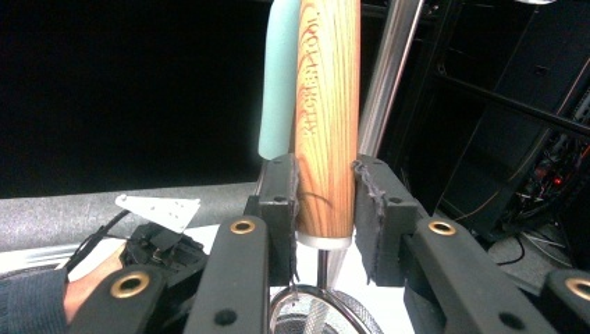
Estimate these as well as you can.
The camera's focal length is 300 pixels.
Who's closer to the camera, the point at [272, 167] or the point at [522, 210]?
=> the point at [272, 167]
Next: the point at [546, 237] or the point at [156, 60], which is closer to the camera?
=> the point at [156, 60]
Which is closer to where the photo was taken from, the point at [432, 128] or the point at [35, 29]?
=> the point at [35, 29]
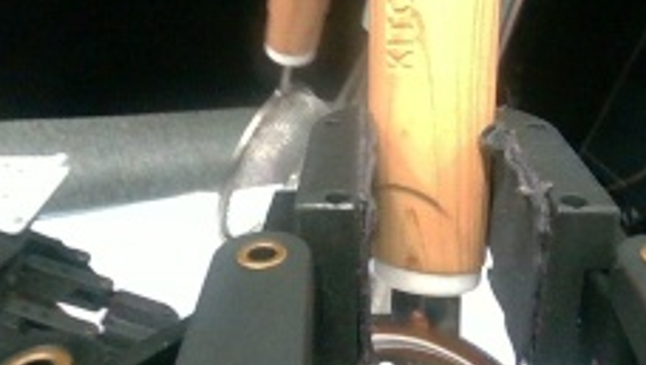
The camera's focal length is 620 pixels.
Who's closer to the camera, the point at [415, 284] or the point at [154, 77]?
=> the point at [415, 284]
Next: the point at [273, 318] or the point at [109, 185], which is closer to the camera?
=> the point at [273, 318]
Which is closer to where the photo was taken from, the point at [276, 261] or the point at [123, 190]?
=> the point at [276, 261]
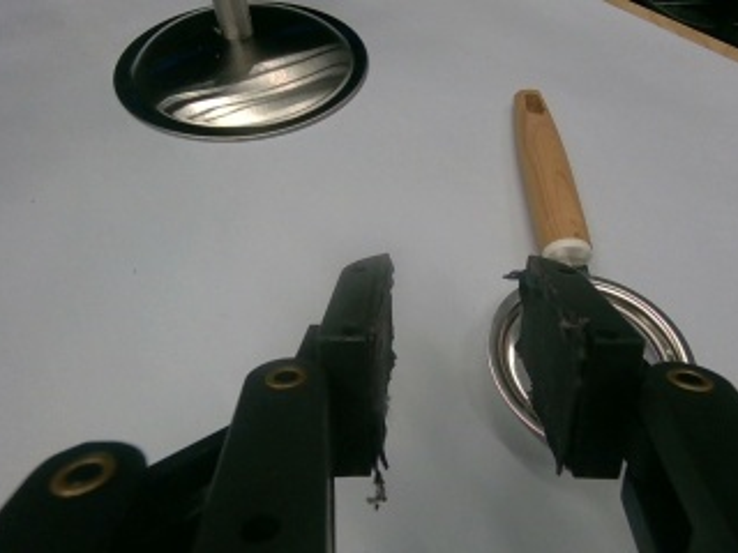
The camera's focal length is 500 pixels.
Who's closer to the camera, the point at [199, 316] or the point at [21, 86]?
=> the point at [199, 316]
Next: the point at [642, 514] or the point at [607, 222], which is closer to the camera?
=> the point at [642, 514]
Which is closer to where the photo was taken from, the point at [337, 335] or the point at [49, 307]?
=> the point at [337, 335]
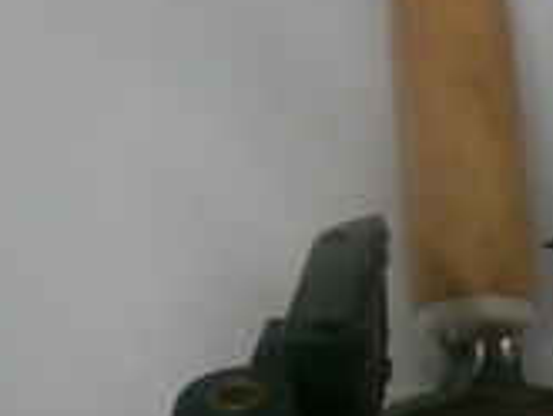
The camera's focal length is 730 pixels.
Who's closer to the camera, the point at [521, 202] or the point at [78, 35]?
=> the point at [521, 202]
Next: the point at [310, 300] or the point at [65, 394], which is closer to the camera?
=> the point at [310, 300]
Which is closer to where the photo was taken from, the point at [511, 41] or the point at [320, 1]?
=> the point at [511, 41]
